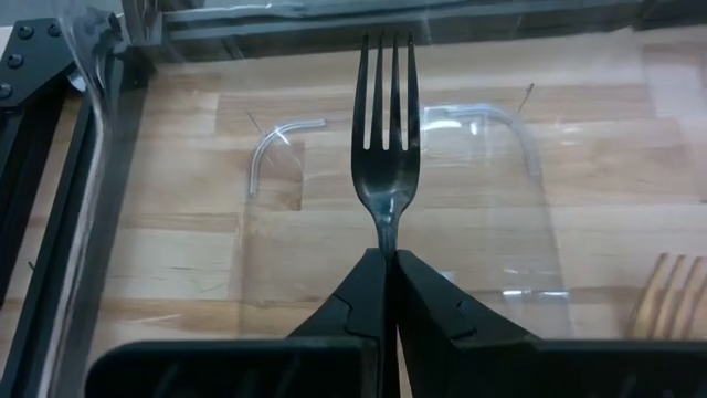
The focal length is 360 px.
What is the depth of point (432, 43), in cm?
20.0
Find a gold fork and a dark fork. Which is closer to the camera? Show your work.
Gold fork: at (674, 292), depth ≈ 14.9 cm
Dark fork: at (383, 167), depth ≈ 11.3 cm
Depths: 11.3 < 14.9
Closer: dark fork
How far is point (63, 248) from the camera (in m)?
0.169
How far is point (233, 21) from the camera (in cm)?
20.1
